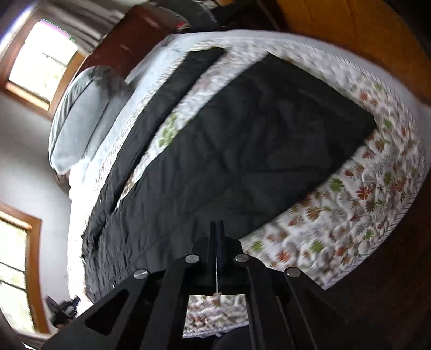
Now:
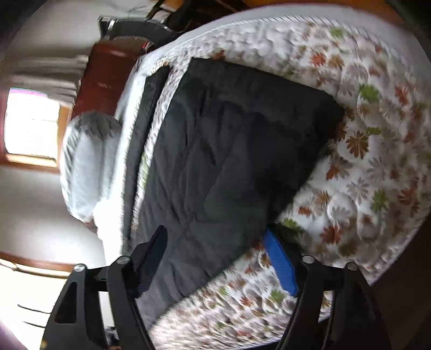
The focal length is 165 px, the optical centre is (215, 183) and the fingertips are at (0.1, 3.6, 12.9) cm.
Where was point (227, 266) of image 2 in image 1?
[270, 220]
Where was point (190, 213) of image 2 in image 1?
[248, 165]
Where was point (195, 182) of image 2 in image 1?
[262, 141]
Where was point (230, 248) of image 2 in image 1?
[287, 196]
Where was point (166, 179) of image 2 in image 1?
[220, 135]
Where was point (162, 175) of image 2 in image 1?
[212, 132]
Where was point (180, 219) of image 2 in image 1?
[231, 169]
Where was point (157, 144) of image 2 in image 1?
[209, 106]
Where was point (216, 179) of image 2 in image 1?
[289, 142]
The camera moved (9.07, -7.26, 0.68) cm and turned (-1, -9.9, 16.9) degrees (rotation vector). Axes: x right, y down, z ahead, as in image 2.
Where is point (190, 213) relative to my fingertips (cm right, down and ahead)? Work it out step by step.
Same point in image 1: (248, 165)
Lens distortion: small
Without the rotation = (248, 165) rotated by (1, 9.9, -16.9) degrees = (271, 148)
Parallax in x = 271 - 190 = 81 px
Pixels from centre = 271 - 215 = 56 px
Depth = (focal length * move right - pixels from centre * move ahead) / parallax = (165 * 9.07 - 56 * 0.68) / 81 = (1496.55 - 38.08) / 81 = 1458.47 / 81 = 18.0 cm
Right of the camera = (x - centre x) * depth / focal length = (190 - 215) * 18.0 / 165 = -2.7 cm
Down from the camera = (y - centre y) * depth / focal length = (213 - 183) * 18.0 / 165 = 3.3 cm
Offset = (right, down, depth) - fingertips = (-2.7, 3.3, 18.0) - (0.1, 3.6, 12.9) = (-2.8, -0.3, 5.1) cm
Between the fingers? no
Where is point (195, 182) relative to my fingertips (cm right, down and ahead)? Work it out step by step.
Same point in image 1: (262, 141)
Lens distortion: small
Without the rotation = (262, 141) rotated by (1, 9.9, -16.9) degrees = (279, 118)
Parallax in x = 279 - 195 = 84 px
Pixels from centre = 279 - 215 = 64 px
Depth = (focal length * move right - pixels from centre * move ahead) / parallax = (165 * 9.07 - 64 * 0.68) / 84 = (1496.55 - 43.52) / 84 = 1453.03 / 84 = 17.3 cm
Right of the camera = (x - centre x) * depth / focal length = (195 - 215) * 17.3 / 165 = -2.1 cm
Down from the camera = (y - centre y) * depth / focal length = (182 - 183) * 17.3 / 165 = -0.1 cm
Offset = (right, down, depth) - fingertips = (-2.1, -0.1, 17.3) - (0.1, 3.6, 12.9) = (-2.2, -3.7, 4.4) cm
Between the fingers? no
